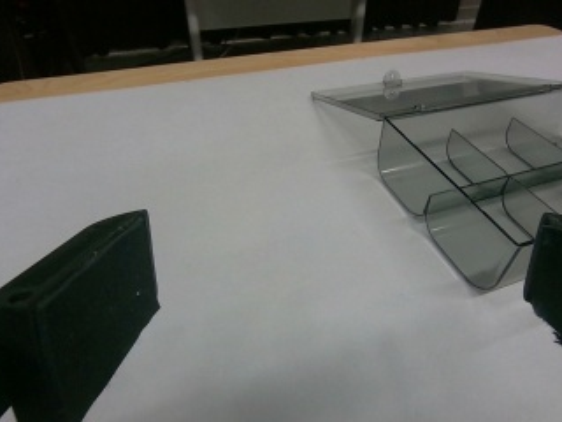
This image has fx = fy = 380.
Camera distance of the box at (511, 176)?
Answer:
About 9.2 in.
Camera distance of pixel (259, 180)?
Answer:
About 10.6 in.
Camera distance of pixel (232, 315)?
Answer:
About 7.5 in.
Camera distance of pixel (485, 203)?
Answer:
About 9.5 in.
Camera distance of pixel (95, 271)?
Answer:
About 2.7 in.
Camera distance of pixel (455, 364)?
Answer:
About 6.7 in.
